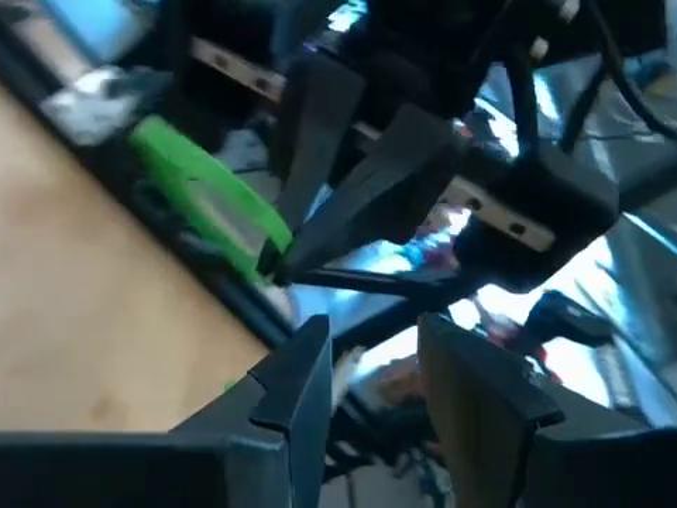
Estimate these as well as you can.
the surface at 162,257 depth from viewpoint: 513 mm
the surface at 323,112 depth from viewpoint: 155 mm
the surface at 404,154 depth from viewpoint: 154 mm
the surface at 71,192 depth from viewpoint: 429 mm
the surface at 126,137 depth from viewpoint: 458 mm
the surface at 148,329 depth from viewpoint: 429 mm
